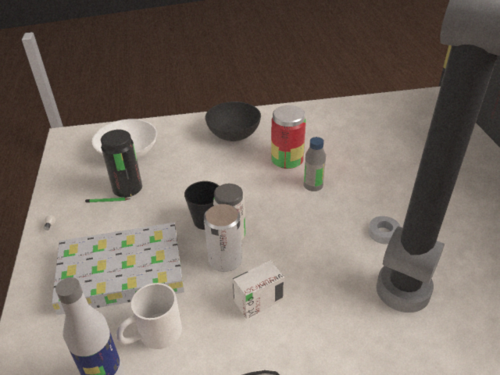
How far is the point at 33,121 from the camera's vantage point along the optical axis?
2.67 m

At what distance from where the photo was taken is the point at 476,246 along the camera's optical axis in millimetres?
979

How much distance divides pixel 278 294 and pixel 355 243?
0.22m

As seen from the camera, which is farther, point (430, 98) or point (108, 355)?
point (430, 98)

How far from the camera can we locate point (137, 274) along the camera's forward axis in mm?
897

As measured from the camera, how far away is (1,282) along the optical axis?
71.93 inches

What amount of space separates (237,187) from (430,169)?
1.237 ft

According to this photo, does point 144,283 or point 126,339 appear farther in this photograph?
point 144,283

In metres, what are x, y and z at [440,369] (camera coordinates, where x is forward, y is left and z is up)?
(0.781, -0.302, -0.289)

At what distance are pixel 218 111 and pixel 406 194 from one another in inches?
20.95

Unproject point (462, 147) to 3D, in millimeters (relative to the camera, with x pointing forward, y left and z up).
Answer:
(676, -291, 55)

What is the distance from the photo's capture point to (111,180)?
1086 mm

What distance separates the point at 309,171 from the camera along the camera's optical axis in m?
1.08

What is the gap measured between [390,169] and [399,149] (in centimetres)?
9.1

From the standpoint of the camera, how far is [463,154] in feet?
2.26

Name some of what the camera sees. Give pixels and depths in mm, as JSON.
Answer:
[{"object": "jar", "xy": [121, 162], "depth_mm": 1047}, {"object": "bowl", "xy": [233, 120], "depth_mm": 1329}]

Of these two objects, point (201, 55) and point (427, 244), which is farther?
point (201, 55)

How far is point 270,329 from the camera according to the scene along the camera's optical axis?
84.5cm
